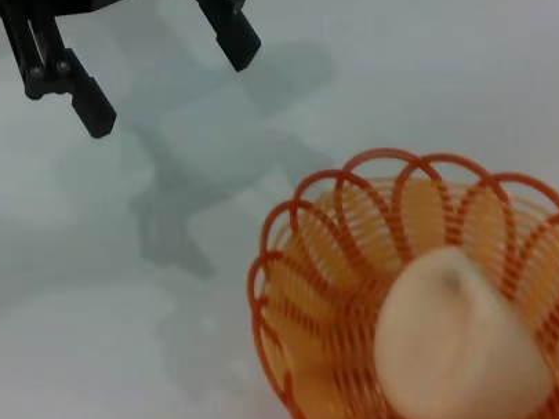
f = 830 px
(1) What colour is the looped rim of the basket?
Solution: Reddish orange
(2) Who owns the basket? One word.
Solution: Unknown
(3) Is the spot at pixel (240,94) more remote from the camera than the basket at pixel (280,259)? (yes/no)
Solution: Yes.
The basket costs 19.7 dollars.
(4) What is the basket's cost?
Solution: The basket costs 19.7 dollars.
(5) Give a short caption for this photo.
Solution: Gripper beside a woven basket
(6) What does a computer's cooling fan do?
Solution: It moves air to carry heat away from the components.
(7) I'm wondering how far the basket at pixel (280,259) is from the spot at pixel (384,112).
Solution: The distance is about 17.1 cm.
(8) Okay, how far behind the spot at pixel (178,343) does the spot at pixel (251,195) sit?
Solution: Approximately 6.5 cm.
